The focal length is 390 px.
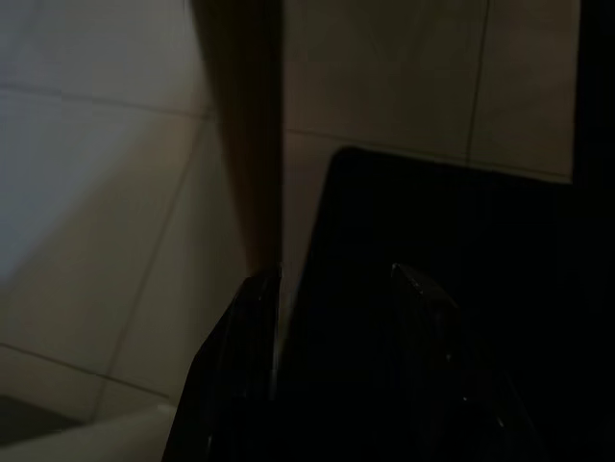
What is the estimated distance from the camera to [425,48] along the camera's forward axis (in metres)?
0.913

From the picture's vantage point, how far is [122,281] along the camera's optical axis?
2.676 feet

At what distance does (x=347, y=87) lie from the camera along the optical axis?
2.953 feet

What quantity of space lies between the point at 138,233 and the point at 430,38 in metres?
0.815

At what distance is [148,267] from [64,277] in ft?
0.623

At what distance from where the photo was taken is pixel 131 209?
0.861 metres

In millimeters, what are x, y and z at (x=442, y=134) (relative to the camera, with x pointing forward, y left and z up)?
(847, -300, 209)

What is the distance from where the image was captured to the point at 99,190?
2.898ft

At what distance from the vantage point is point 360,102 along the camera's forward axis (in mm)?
884

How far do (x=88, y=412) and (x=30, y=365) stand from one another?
0.169 m

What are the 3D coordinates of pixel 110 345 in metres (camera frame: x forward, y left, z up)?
(0.781, 0.395, -0.234)

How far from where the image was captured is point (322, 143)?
86.1 cm

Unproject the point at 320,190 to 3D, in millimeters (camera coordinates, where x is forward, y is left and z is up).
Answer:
(826, -31, 85)

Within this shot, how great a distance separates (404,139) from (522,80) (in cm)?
30.6

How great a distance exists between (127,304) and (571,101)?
1.049 meters

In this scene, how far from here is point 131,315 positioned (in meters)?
0.793

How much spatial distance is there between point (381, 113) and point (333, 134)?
0.120m

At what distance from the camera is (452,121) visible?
2.799 feet
